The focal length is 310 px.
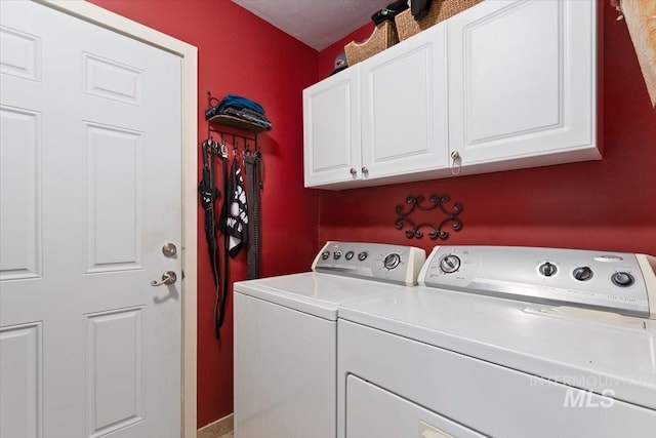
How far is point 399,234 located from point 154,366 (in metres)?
1.46

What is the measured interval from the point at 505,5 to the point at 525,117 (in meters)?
0.42

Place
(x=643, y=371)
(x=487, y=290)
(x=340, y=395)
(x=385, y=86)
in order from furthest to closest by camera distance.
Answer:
(x=385, y=86) > (x=487, y=290) > (x=340, y=395) > (x=643, y=371)

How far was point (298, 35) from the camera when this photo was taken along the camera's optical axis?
84.4 inches

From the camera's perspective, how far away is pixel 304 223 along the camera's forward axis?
7.30 ft

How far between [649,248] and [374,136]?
3.75 feet

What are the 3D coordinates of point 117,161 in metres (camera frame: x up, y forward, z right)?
(0.26, 1.40, -0.96)

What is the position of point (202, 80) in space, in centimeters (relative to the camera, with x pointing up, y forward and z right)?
(76, 168, -69)

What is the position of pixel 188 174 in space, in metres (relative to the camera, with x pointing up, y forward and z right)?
(0.23, 1.62, -0.73)

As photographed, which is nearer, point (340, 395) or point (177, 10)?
point (340, 395)

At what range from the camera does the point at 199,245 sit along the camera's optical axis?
166 centimetres

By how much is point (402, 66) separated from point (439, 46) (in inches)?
7.0

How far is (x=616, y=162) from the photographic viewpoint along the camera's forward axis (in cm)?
118

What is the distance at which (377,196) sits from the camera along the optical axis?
1947 millimetres

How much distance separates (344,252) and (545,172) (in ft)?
3.43

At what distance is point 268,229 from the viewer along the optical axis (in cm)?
199

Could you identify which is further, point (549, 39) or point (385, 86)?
point (385, 86)

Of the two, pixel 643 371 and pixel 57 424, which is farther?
pixel 57 424

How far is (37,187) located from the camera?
3.97 ft

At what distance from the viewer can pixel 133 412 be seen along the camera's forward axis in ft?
4.73

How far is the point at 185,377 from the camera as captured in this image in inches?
62.9

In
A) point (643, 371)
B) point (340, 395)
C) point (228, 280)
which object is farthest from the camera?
point (228, 280)

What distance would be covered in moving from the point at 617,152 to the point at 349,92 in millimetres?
1180
